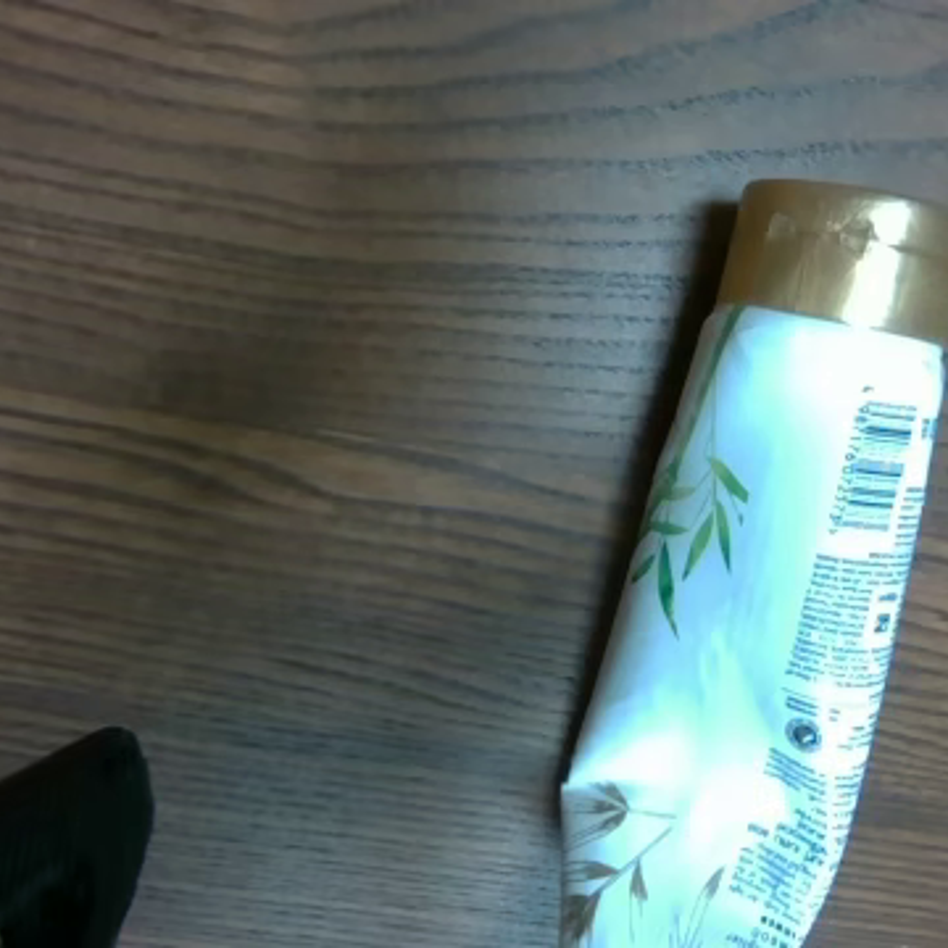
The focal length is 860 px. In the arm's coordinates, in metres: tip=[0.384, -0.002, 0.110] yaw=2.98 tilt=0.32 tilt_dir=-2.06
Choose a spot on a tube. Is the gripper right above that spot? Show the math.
Tube: pixel (709, 791)
Where the gripper would land: (535, 539)
Error right in the picture ≈ 0.038 m
Error up in the picture ≈ -0.053 m
Picture right, in the arm's axes = (cos(yaw), sin(yaw)) = (cos(2.98), sin(2.98)) = (-0.987, 0.161)
Picture up, in the arm's axes = (-sin(yaw), cos(yaw)) = (-0.161, -0.987)
Move = error right × picture right + error up × picture up = 0.038 × (-0.987, 0.161) + (-0.053) × (-0.161, -0.987) = (-0.029, 0.058) m
New position = tip + move = (0.384, -0.002) + (-0.029, 0.058) = (0.355, 0.056) m
Distance to move = √((-0.029)² + 0.058²) = 0.065 m
Lined up (within 0.02 m)? 0.065 ≥ 0.02, so no
